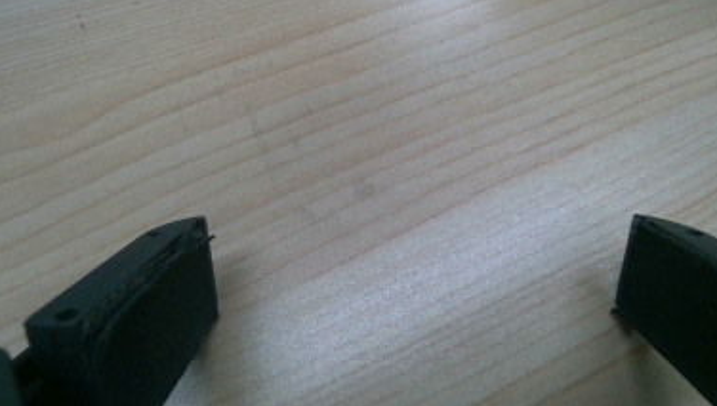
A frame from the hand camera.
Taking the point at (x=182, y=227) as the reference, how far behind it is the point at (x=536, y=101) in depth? Depth difference is 4.2 cm.
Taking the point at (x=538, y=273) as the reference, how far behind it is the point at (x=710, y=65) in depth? Depth difference is 2.7 cm.
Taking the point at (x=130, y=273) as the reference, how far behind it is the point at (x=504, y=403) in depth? Depth difference is 2.2 cm.
